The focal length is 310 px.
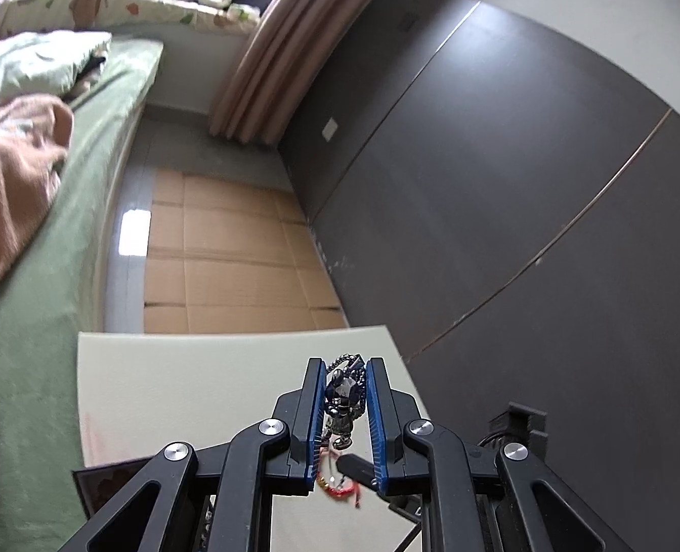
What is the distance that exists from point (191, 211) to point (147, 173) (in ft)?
0.964

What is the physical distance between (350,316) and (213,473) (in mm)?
1073

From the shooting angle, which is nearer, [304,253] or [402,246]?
[402,246]

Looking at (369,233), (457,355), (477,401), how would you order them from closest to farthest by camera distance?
(477,401) → (457,355) → (369,233)

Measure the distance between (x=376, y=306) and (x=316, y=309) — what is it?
215mm

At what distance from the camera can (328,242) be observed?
126.9 centimetres

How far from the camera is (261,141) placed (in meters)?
1.617

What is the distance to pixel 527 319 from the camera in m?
0.628

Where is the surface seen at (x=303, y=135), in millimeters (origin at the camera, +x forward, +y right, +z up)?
(1503, -189, 736)

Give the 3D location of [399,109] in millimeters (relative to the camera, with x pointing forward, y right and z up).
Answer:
(988, 212, 598)

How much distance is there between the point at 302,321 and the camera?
102.5 cm

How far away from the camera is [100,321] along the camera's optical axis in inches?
18.80

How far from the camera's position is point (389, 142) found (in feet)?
3.361

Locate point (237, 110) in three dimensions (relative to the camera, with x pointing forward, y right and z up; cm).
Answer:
(133.7, -51.0, 82.5)

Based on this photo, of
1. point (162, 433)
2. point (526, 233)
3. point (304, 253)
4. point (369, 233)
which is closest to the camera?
point (162, 433)

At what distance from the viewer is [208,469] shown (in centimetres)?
6.4

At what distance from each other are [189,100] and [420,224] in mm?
1364

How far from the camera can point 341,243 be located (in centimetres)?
120.0

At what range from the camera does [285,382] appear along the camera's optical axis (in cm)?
35.3

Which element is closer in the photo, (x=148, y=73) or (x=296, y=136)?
(x=148, y=73)

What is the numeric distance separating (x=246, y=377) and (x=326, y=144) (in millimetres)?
1239

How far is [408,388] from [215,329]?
603mm

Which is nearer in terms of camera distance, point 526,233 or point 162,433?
point 162,433
